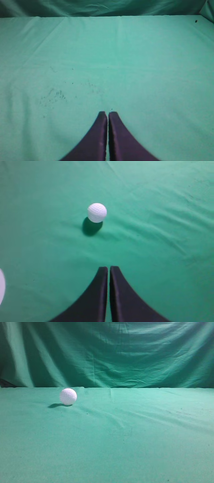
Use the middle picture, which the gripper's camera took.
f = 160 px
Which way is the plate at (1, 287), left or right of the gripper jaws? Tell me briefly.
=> Left, judging by the image.
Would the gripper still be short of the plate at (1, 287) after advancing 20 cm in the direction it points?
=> no
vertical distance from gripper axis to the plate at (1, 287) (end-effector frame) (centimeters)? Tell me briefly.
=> A correction of 10.3 cm down.
